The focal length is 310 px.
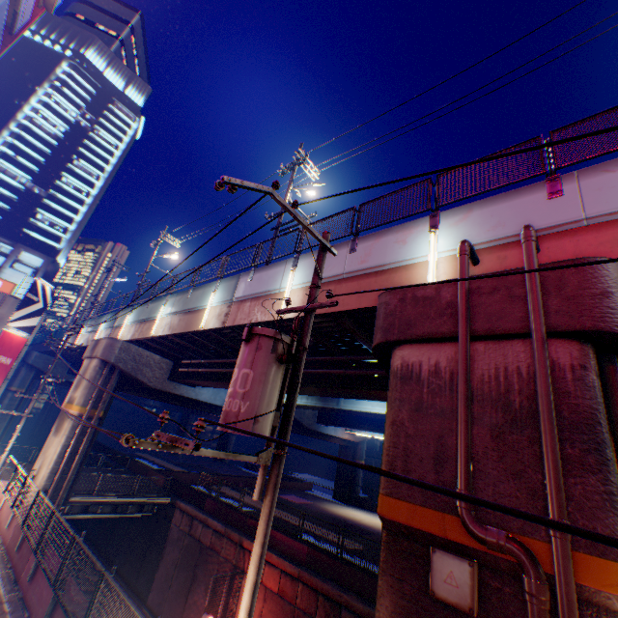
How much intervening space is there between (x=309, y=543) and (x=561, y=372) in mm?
16001

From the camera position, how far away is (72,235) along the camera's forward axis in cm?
5150

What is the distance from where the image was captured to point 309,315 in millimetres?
6109

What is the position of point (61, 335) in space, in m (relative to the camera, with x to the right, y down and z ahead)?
(-25.85, 2.77, 32.25)

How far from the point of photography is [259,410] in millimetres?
4516

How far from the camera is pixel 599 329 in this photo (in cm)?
453

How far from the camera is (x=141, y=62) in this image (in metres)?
78.3

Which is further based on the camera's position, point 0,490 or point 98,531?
point 98,531

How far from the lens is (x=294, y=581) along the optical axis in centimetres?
1484

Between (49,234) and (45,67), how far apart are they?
28480 mm

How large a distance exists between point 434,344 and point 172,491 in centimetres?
2567

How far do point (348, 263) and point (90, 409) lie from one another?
17536 millimetres

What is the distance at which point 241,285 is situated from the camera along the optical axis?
43.2 feet

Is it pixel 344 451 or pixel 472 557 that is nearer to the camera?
pixel 472 557

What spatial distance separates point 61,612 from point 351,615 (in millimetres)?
10809

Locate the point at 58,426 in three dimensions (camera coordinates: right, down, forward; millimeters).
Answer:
(-14888, 6971, 18359)

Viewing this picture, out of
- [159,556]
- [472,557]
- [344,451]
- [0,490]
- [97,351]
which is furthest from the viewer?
[344,451]

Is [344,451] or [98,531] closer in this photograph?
[98,531]

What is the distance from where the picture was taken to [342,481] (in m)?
37.8

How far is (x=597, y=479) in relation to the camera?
400cm

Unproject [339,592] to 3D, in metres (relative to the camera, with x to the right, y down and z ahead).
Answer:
(1.31, 12.20, 13.30)

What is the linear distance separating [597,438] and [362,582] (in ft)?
44.5

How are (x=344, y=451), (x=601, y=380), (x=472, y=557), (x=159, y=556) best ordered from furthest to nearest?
(x=344, y=451)
(x=159, y=556)
(x=601, y=380)
(x=472, y=557)
